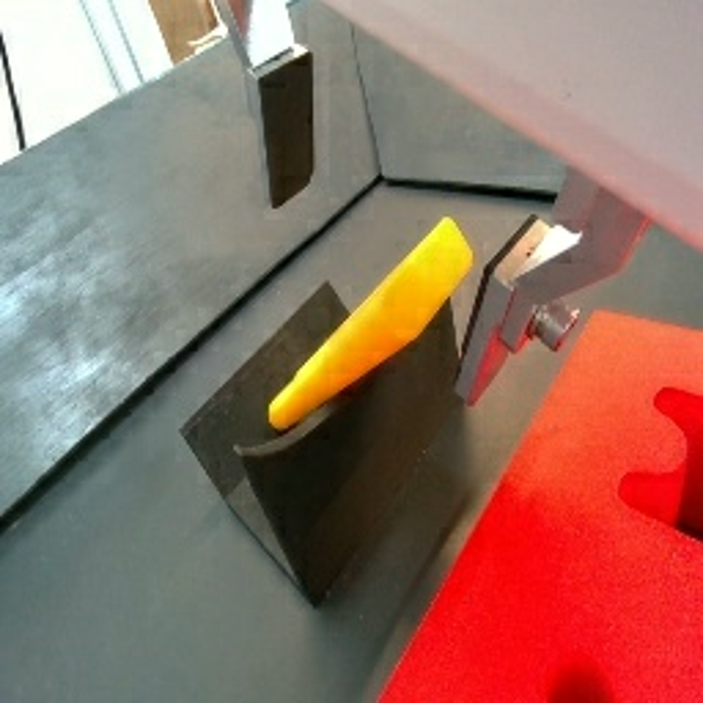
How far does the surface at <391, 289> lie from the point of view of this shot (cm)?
Maybe 12.8 centimetres.
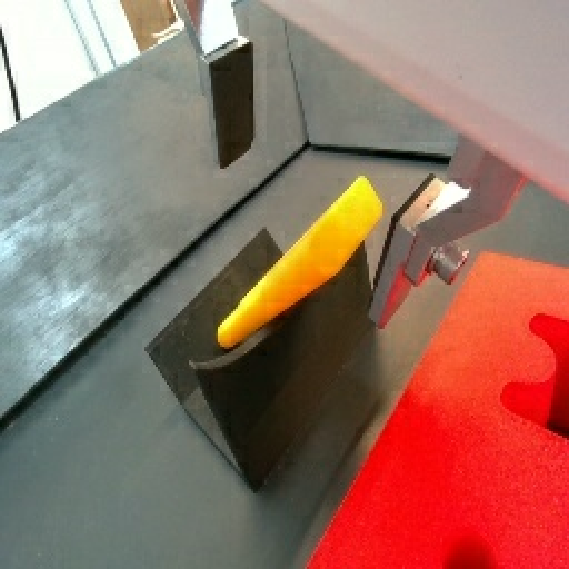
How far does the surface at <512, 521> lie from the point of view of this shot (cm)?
Maybe 10.2 centimetres.
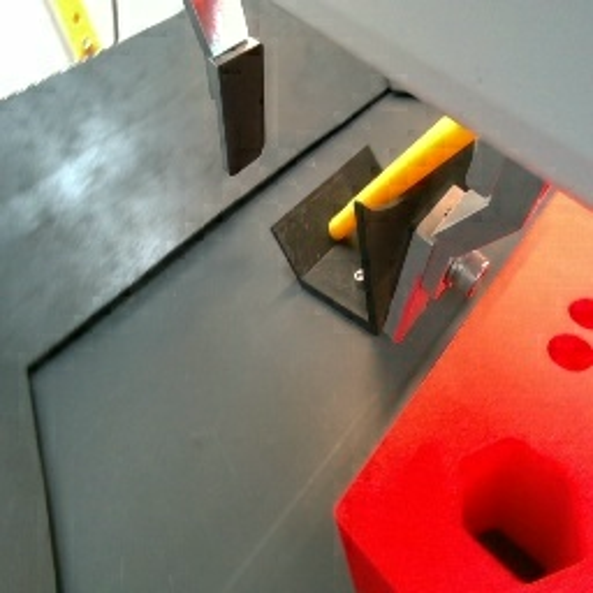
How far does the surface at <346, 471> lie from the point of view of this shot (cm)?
Maybe 19.0 centimetres.
